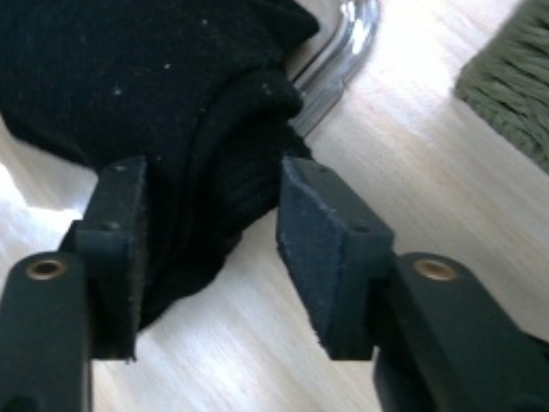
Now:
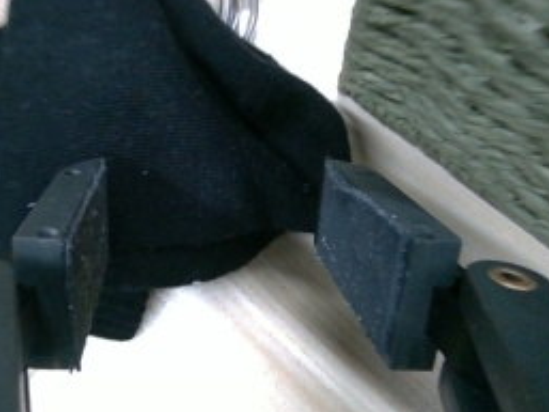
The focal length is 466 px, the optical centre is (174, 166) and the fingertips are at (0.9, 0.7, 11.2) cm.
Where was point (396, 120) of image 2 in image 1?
[515, 131]
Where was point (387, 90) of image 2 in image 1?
[514, 102]
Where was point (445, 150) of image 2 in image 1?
out of view
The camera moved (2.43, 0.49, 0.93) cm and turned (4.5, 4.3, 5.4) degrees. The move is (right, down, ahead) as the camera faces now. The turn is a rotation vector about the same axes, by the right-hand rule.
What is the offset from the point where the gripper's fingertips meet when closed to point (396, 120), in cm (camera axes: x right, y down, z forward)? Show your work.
In image 1: (515, 131)
Lens distortion: small
With the camera's turn undone = (515, 131) rotated by (-4.5, -4.3, -5.4) degrees = (460, 140)
Parallax in x = 460 − 396 = 64 px
Pixels from centre = 460 − 174 = 286 px
Depth = (focal length × move right − pixels from centre × move ahead) / parallax = (466 × 2.43 − 286 × 0.93) / 64 = (1132.38 − 265.98) / 64 = 866.4 / 64 = 13.5 cm
Right of the camera = (x − centre x) × depth / focal length = (396 − 174) × 13.5 / 466 = 6.4 cm
Down from the camera = (y − centre y) × depth / focal length = (120 − 166) × 13.5 / 466 = -1.3 cm
From the fingertips = (right, down, depth) − fingertips = (6.4, -1.3, 13.5) − (0.9, 0.7, 11.2) = (5.5, -2.0, 2.3) cm
If I closed now, would that point be between the fingertips? no
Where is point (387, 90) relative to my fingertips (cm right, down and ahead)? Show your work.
In image 1: (514, 102)
Lens distortion: small
With the camera's turn undone = (514, 102) rotated by (-4.5, -4.3, -5.4) degrees = (455, 113)
Parallax in x = 455 − 387 = 68 px
Pixels from centre = 455 − 174 = 281 px
Depth = (focal length × move right − pixels from centre × move ahead) / parallax = (466 × 2.43 − 281 × 0.93) / 68 = (1132.38 − 261.33) / 68 = 871.05 / 68 = 12.8 cm
Right of the camera = (x − centre x) × depth / focal length = (387 − 174) × 12.8 / 466 = 5.9 cm
Down from the camera = (y − centre y) × depth / focal length = (90 − 166) × 12.8 / 466 = -2.1 cm
From the fingertips = (right, down, depth) − fingertips = (5.9, -2.1, 12.8) − (0.9, 0.7, 11.2) = (5.0, -2.8, 1.6) cm
If I closed now, would that point be between the fingertips? no
